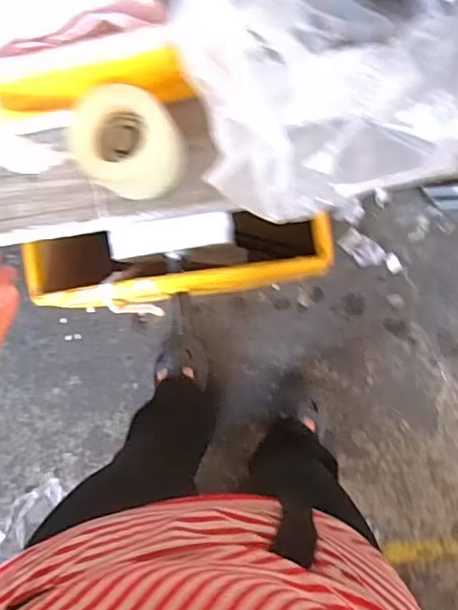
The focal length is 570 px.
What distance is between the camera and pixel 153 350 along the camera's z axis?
1261 mm

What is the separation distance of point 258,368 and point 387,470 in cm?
33.7

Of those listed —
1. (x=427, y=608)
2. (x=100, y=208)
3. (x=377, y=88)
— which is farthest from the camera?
(x=427, y=608)

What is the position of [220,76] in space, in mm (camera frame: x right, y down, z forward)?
(-6, -145, 353)

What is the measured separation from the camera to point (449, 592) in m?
1.161

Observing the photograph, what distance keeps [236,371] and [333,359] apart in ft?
0.679

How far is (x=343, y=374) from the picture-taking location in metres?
1.201

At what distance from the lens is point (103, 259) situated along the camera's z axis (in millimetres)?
900

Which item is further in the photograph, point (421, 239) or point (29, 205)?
point (421, 239)

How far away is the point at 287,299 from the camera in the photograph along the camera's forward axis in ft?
3.989

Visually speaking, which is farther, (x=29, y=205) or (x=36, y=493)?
(x=36, y=493)

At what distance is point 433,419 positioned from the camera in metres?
1.178

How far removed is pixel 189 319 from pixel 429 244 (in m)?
0.529

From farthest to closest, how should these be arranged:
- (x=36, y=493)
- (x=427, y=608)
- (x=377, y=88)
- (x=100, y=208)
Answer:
(x=36, y=493) → (x=427, y=608) → (x=100, y=208) → (x=377, y=88)

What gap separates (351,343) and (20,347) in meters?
0.726

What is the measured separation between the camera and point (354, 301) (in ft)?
3.908

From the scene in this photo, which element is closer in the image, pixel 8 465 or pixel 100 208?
pixel 100 208

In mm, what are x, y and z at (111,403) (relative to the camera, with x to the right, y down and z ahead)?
(-258, 215, 1275)

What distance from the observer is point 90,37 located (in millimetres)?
363

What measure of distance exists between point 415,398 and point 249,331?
0.369 metres

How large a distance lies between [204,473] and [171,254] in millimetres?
506

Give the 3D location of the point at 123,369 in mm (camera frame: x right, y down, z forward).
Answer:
(-231, 141, 1273)

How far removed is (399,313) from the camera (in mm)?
1183
